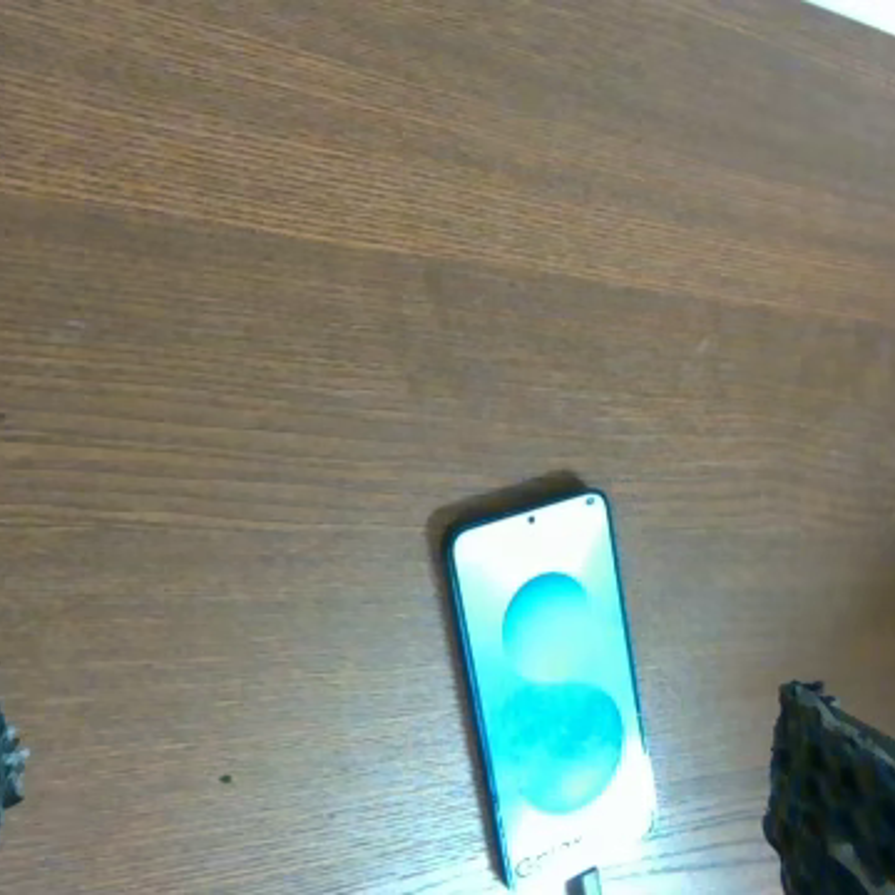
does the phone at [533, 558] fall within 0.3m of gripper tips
Yes
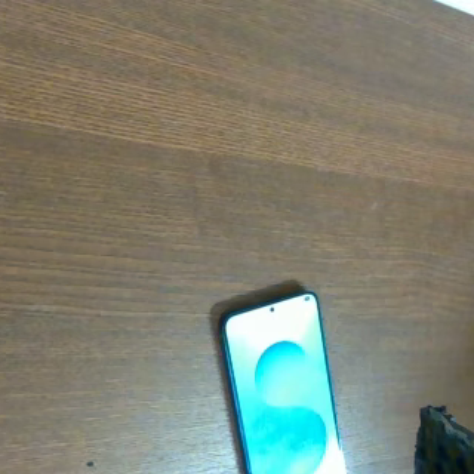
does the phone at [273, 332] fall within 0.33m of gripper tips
Yes
